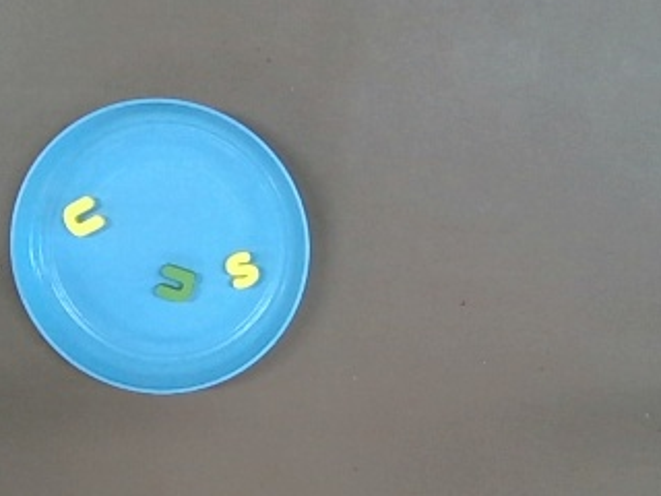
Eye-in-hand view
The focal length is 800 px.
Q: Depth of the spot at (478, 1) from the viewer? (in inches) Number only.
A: 21.5
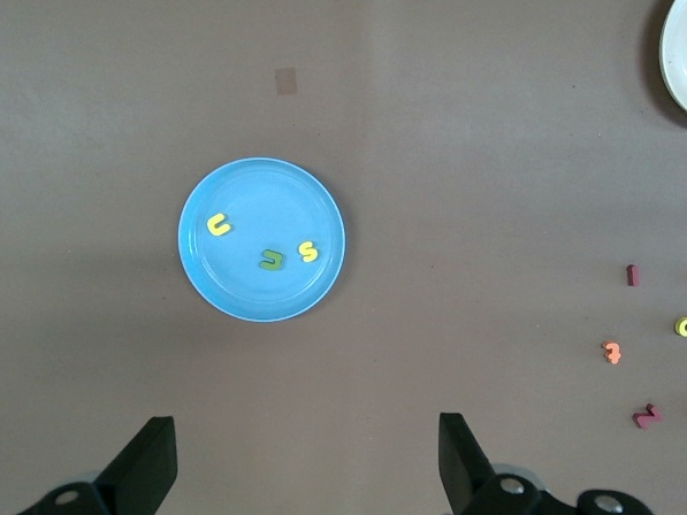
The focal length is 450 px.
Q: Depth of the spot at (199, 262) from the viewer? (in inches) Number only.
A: 21.4
